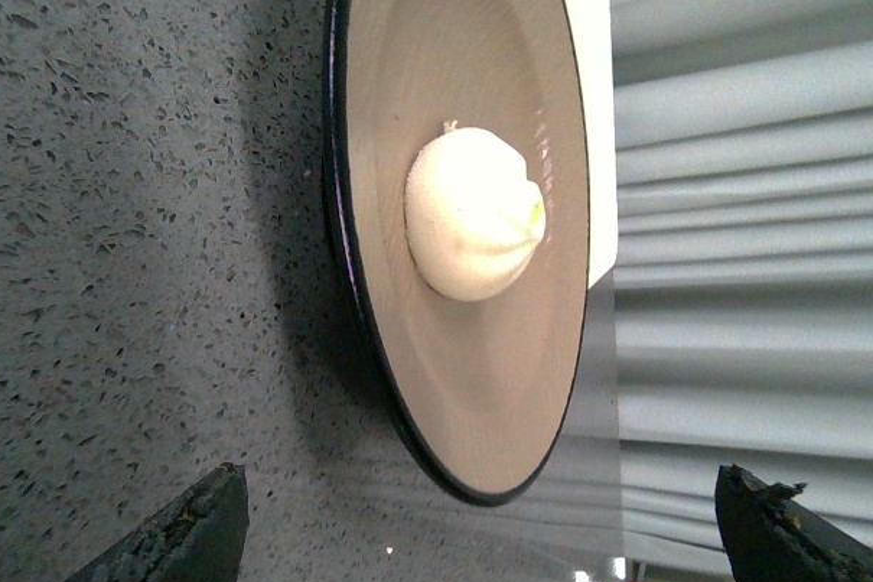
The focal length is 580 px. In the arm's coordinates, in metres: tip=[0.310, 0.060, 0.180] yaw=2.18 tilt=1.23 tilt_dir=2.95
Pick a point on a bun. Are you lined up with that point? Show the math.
Bun: at (471, 211)
Where the gripper would land if it went straight down: (156, 471)
Gap right in the image ≈ 0.056 m
Gap up in the image ≈ 0.078 m
Image right, in the arm's axes = (cos(yaw), sin(yaw)) = (cos(2.18), sin(2.18)) = (-0.572, 0.820)
Image up, in the arm's axes = (-sin(yaw), cos(yaw)) = (-0.820, -0.572)
Move = gap right * image right + gap up * image up = 0.056 * (-0.572, 0.820) + 0.078 * (-0.820, -0.572) = (-0.096, 0.001) m
Target = tip + move = (0.310, 0.060) + (-0.096, 0.001) = (0.214, 0.061) m
Distance to move = sqrt((-0.096)^2 + 0.001^2) = 0.096 m
Lined up (within 0.02 m)? 0.096 >= 0.02, so no
